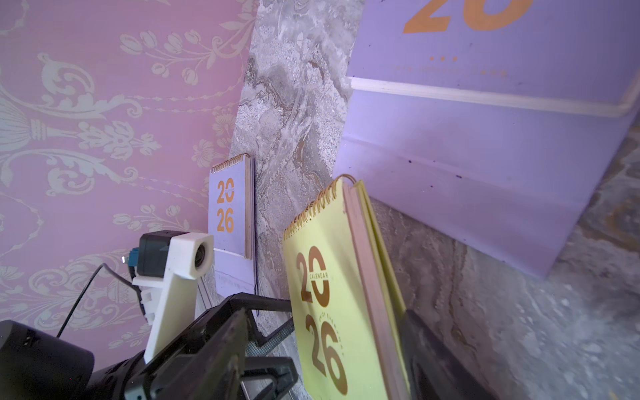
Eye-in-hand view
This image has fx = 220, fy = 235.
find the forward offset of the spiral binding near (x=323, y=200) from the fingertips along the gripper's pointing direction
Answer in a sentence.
Along where the gripper points, the separation between its tips and the spiral binding near (x=323, y=200) is 5.0cm.
